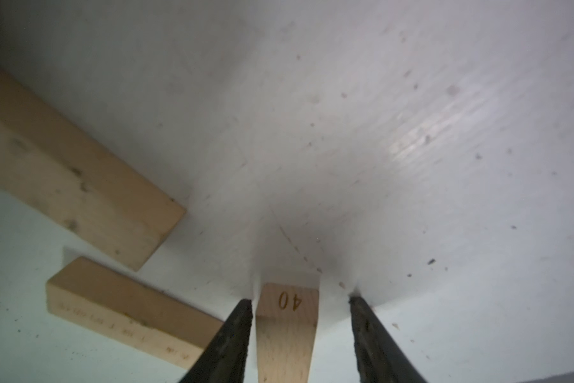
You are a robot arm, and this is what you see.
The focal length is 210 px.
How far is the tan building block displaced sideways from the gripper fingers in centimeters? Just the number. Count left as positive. 0.7
